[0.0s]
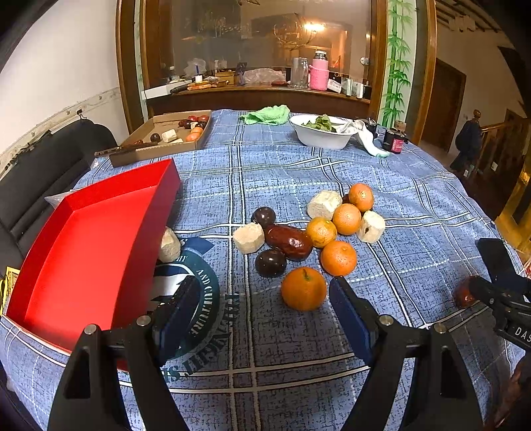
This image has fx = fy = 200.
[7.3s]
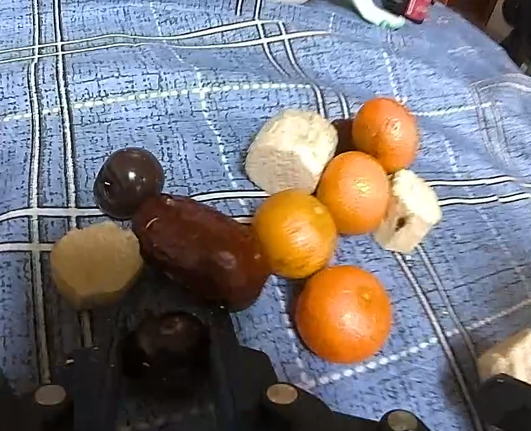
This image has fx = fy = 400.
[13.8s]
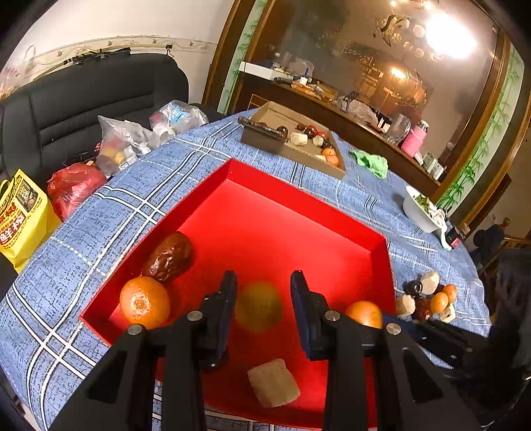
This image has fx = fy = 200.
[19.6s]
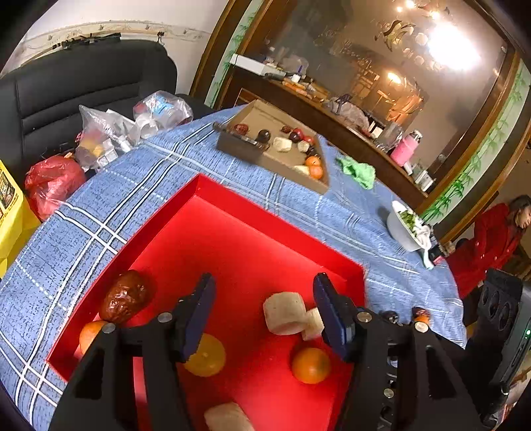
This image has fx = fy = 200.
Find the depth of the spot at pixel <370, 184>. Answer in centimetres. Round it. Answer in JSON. {"value_cm": 56}
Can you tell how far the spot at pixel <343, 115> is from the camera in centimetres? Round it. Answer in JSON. {"value_cm": 87}
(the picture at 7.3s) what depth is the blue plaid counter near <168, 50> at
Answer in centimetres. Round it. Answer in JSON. {"value_cm": 23}
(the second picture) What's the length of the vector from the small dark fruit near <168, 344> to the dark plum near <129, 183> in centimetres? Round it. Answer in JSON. {"value_cm": 6}
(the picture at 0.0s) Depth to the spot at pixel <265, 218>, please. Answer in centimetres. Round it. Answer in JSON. {"value_cm": 21}
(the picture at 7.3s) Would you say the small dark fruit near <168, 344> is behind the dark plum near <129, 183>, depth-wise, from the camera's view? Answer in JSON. {"value": false}
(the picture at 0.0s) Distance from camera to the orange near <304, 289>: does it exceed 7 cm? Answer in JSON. {"value": true}
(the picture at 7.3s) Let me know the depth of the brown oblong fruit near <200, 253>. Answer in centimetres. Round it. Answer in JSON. {"value_cm": 12}
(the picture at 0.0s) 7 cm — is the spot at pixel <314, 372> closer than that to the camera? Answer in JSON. {"value": false}
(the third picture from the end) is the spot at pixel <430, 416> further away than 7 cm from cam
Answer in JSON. {"value": true}
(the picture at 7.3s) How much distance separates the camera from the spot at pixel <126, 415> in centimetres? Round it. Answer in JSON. {"value_cm": 11}
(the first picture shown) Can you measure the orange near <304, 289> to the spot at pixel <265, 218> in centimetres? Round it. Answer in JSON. {"value_cm": 9}
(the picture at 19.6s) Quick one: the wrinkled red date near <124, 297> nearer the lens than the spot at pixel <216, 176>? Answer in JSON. {"value": true}
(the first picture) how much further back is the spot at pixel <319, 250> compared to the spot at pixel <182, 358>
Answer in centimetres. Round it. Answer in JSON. {"value_cm": 8}
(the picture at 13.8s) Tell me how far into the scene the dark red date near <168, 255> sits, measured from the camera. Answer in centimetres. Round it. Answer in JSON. {"value_cm": 14}
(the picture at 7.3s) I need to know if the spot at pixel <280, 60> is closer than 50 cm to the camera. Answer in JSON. {"value": true}
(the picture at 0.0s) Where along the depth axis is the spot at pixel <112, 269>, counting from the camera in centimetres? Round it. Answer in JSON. {"value_cm": 17}
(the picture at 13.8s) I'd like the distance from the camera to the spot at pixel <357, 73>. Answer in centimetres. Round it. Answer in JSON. {"value_cm": 79}
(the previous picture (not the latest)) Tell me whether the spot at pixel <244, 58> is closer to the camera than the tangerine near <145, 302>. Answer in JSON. {"value": false}
